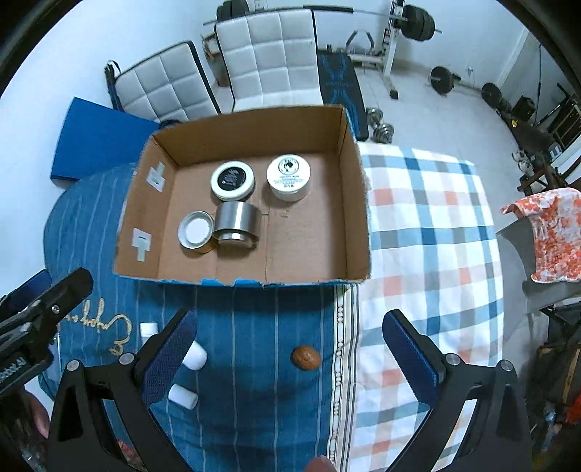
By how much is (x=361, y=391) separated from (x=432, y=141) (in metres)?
1.533

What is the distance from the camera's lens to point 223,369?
11.42 inches

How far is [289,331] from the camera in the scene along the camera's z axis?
0.298m

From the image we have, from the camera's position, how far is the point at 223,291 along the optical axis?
1.054 ft

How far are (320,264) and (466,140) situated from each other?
1.753 metres

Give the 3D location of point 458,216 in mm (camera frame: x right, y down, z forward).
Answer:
(300, -53, 311)

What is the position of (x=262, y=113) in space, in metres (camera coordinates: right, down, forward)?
(-0.038, -0.193, 0.284)

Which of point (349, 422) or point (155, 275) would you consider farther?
point (155, 275)

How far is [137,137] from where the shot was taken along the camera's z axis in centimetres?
62.0

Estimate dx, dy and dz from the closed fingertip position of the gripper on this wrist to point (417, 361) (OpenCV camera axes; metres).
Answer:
(0.050, 0.009, -0.060)

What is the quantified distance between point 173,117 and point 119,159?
303 mm

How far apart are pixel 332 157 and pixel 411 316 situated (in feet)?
0.936

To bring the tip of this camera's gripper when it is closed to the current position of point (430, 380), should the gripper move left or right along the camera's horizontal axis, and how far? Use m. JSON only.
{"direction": "right", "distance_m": 0.050}

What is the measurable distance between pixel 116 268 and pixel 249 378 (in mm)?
245

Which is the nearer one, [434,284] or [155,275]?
[434,284]

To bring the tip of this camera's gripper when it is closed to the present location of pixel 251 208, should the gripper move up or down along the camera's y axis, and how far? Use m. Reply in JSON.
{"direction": "up", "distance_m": 0.088}

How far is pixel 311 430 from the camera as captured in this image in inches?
9.90

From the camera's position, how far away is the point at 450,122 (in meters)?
1.201

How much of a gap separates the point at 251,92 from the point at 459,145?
4.700 ft

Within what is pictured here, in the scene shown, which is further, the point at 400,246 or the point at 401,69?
the point at 401,69

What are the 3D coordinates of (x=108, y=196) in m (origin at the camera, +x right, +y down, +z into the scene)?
(-0.417, -0.115, 0.384)

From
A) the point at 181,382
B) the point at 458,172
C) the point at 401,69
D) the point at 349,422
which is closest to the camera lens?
the point at 349,422

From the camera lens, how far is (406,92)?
1.305m

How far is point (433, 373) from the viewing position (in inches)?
2.28

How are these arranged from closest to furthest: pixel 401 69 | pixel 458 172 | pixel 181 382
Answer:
1. pixel 181 382
2. pixel 458 172
3. pixel 401 69

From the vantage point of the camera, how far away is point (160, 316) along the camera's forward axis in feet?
1.046

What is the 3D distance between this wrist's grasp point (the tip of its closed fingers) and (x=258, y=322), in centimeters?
19.6
